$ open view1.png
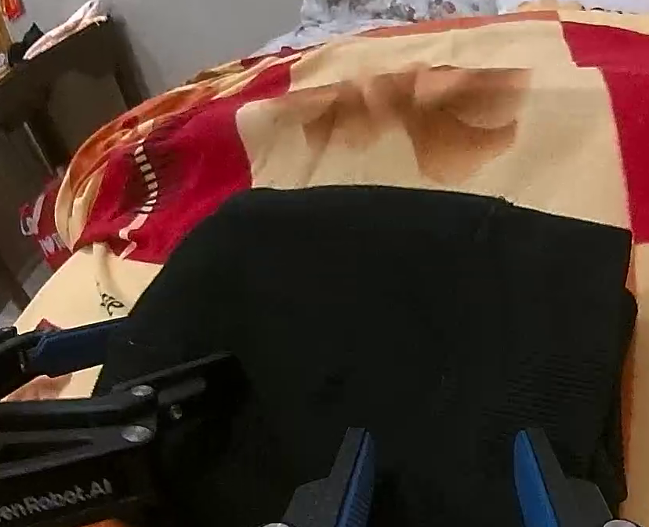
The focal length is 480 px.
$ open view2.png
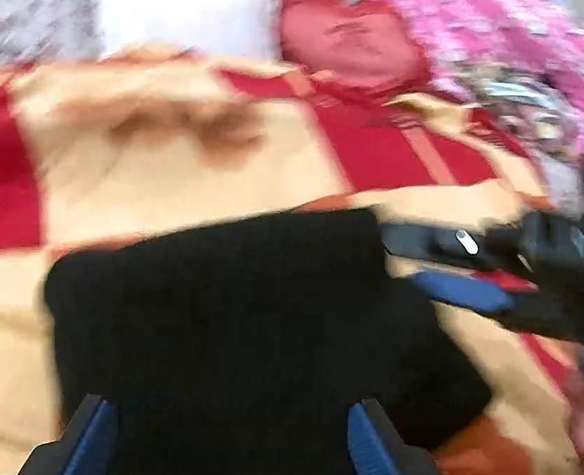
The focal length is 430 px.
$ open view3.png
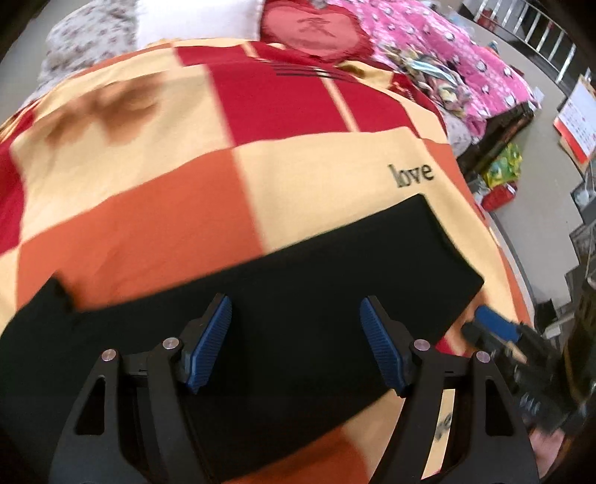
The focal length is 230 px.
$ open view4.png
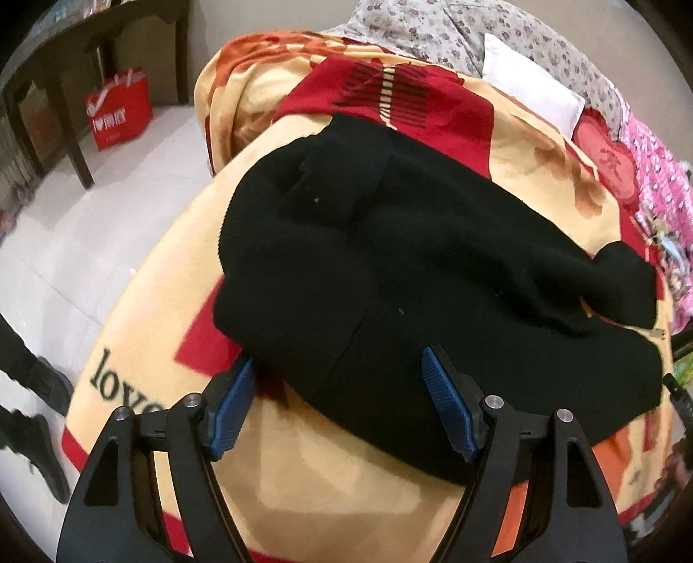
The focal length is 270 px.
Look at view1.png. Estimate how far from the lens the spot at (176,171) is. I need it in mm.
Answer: Roughly 404 mm from the viewpoint.
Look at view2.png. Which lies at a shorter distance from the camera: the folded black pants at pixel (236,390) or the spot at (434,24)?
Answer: That would be the folded black pants at pixel (236,390).
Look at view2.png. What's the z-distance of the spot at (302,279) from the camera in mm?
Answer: It's roughly 204 mm from the lens.
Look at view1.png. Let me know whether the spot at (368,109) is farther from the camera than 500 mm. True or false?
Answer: False.
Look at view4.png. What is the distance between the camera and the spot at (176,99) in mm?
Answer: About 1066 mm.
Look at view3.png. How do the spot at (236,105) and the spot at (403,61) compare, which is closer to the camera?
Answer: It looks like the spot at (236,105) is nearer.
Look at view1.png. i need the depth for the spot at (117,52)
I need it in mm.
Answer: Approximately 1554 mm.
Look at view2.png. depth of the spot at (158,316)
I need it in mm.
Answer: That's 181 mm.
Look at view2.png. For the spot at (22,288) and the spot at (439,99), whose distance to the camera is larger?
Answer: That would be the spot at (439,99).
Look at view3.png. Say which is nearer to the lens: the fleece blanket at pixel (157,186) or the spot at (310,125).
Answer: The fleece blanket at pixel (157,186) is the nearer one.
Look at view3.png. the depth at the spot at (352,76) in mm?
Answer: Roughly 272 mm.
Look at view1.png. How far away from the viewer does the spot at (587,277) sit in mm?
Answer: Depth: 136 mm.
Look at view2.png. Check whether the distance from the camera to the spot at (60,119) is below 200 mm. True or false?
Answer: False.
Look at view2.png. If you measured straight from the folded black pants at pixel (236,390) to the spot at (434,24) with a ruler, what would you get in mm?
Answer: That's roughly 1342 mm.
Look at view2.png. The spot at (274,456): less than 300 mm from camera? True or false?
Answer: True.
